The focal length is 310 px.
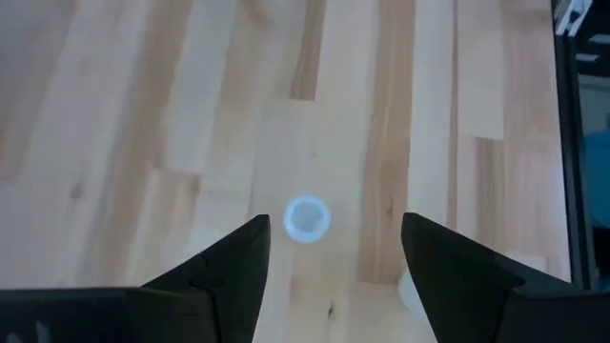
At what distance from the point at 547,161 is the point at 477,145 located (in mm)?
66

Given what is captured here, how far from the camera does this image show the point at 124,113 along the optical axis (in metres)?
0.28

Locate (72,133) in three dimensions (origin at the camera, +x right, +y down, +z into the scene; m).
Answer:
(-0.208, -0.036, 0.271)

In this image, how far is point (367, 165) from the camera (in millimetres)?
273

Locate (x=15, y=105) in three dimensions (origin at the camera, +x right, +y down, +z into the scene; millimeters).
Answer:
(-263, -62, 275)

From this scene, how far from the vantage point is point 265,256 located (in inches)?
3.75

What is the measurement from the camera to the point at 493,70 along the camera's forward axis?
299mm

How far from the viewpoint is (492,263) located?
0.222 ft

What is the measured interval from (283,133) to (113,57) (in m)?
0.18

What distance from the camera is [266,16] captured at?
0.997 feet

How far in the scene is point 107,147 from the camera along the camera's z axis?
26.9cm

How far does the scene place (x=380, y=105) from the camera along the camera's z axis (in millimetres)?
286

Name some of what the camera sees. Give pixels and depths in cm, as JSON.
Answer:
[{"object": "pale bluish bottle", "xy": [307, 218], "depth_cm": 20.2}]

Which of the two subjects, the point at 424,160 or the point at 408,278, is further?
the point at 424,160

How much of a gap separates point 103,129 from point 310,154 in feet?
0.61

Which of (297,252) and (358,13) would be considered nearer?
(297,252)

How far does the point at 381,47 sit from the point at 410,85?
0.05 metres

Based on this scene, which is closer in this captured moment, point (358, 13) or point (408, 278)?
point (408, 278)
